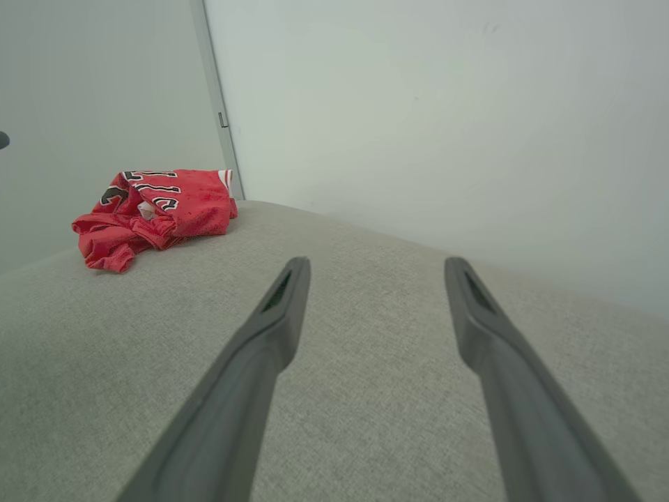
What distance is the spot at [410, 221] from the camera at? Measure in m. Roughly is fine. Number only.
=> 0.61
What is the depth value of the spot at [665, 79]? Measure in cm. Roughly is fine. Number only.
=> 31
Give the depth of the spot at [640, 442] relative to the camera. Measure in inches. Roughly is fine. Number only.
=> 6
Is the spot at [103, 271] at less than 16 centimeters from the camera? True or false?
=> false
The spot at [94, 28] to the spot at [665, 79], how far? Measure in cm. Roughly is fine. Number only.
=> 89
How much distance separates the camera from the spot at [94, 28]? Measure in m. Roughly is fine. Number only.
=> 0.65
